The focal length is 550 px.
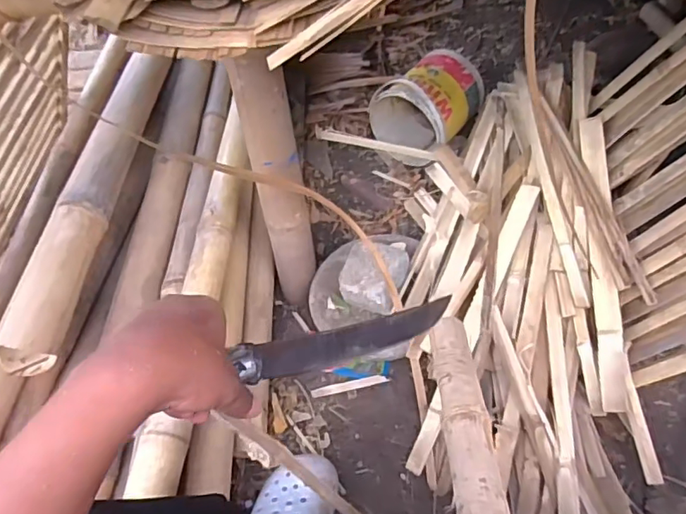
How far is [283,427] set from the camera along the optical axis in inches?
34.97

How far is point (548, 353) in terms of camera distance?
2.674 feet

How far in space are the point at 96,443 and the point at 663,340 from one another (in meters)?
0.756

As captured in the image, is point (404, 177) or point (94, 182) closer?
point (94, 182)

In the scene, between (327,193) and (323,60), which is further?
(323,60)

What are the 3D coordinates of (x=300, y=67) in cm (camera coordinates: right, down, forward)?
(-10.4, -46.3, 133.7)

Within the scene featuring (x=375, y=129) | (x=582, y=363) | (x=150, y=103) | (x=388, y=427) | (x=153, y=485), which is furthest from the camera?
(x=375, y=129)

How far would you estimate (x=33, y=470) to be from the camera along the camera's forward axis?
264mm

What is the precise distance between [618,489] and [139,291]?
77.0 cm

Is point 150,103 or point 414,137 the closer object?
point 150,103

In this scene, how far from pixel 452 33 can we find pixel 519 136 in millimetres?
573

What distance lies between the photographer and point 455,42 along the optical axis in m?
1.418

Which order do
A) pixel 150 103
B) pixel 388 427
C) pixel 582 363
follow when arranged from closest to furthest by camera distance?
pixel 582 363
pixel 388 427
pixel 150 103

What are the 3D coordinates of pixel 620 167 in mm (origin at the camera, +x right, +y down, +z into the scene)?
(450, -144, 885)

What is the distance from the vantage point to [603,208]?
33.55 inches

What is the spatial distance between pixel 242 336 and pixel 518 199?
1.690 feet

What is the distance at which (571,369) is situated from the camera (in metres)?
0.795

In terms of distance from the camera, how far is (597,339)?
30.74 inches

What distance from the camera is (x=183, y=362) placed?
32.0cm

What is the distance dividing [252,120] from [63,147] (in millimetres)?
550

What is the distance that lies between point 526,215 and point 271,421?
1.742 ft

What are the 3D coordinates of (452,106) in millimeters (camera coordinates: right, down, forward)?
(224, -306, 1112)

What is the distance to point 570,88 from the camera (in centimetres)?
99.3
